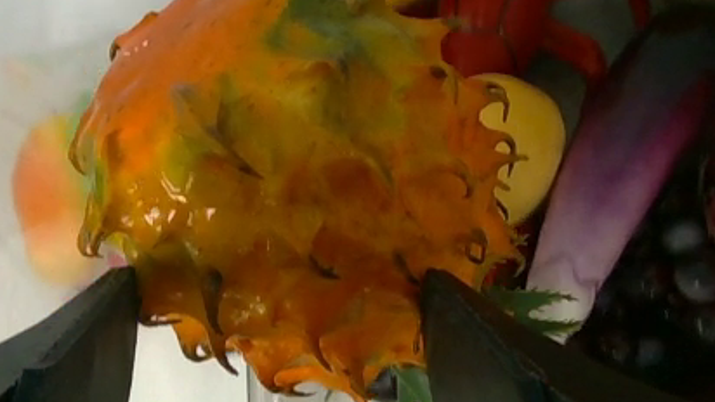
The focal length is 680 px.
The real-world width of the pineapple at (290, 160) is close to 0.088 meters.
